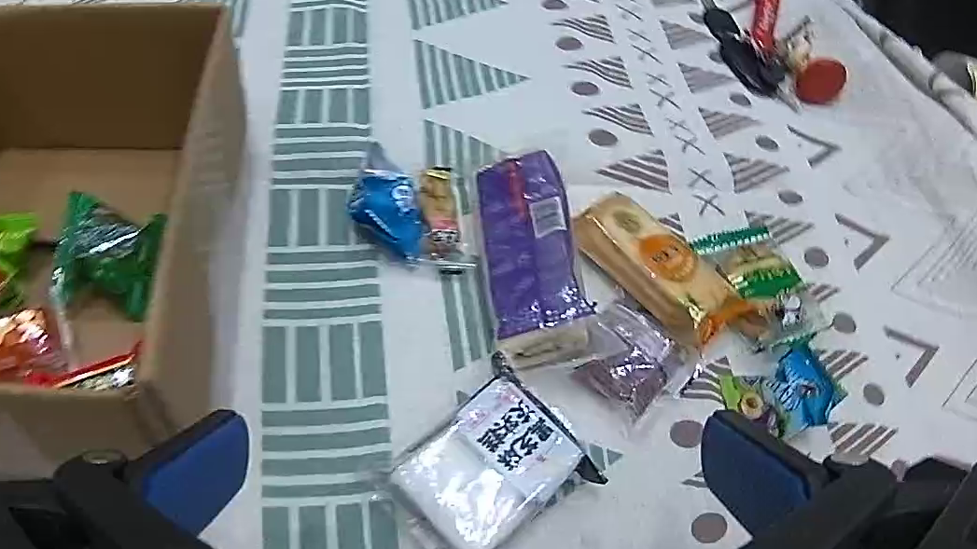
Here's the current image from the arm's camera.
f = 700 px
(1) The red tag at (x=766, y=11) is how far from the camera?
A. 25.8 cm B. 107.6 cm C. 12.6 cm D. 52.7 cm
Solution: D
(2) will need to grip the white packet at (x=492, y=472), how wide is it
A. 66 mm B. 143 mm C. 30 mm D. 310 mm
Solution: A
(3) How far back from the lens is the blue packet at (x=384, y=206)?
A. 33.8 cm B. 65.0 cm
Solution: A
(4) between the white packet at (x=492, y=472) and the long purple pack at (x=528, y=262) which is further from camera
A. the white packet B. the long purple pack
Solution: B
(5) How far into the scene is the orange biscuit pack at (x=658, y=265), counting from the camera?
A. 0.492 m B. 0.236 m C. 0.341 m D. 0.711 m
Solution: C
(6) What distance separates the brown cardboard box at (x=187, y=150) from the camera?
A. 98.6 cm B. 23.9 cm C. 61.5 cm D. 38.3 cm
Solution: B
